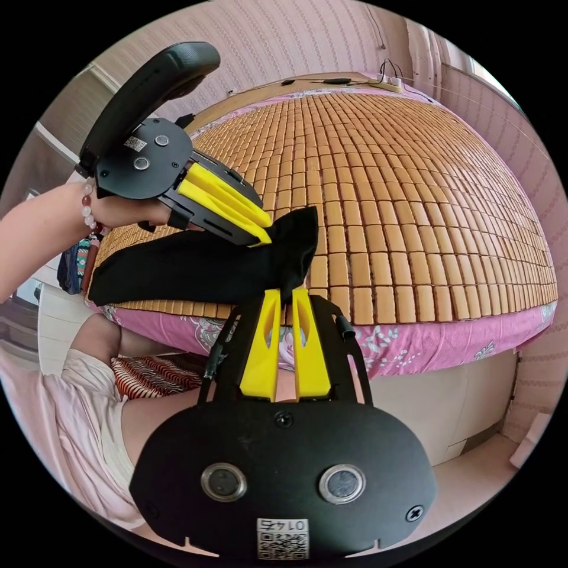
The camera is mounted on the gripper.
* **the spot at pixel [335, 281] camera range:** 18.5 cm
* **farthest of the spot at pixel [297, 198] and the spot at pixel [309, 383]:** The spot at pixel [297, 198]
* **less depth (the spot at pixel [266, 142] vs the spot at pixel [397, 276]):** The spot at pixel [397, 276]
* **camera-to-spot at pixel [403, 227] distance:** 17.3 cm
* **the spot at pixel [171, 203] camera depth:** 10.0 cm
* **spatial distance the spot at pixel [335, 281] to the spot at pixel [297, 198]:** 14.5 cm
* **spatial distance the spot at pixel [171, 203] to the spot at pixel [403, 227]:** 25.3 cm
